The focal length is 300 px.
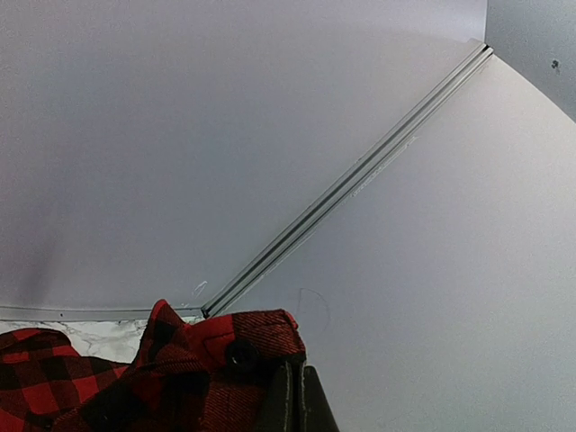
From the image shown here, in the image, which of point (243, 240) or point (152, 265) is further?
point (243, 240)

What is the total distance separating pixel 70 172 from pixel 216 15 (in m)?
0.214

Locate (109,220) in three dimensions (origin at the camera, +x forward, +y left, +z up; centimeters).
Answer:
(33.6, 23.3, 0.1)

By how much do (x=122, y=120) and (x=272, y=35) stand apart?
0.587ft

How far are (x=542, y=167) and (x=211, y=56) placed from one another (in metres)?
0.622

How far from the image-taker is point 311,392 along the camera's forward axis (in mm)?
74

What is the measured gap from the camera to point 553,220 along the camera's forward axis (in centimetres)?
44.1

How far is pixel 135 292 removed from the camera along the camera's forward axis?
0.481 meters

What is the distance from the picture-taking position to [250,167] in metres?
0.437

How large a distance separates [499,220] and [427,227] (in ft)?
0.485

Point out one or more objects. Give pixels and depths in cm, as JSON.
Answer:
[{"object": "sleeve cuff", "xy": [236, 352], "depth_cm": 9.0}]

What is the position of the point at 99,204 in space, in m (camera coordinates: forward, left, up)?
(0.309, 0.229, 0.020)

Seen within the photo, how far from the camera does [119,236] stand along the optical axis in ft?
1.202

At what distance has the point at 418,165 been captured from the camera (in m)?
0.591

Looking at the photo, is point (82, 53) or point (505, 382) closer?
point (82, 53)

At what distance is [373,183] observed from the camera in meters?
0.627

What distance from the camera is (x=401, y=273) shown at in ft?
1.856

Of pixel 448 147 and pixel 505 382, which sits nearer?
pixel 505 382
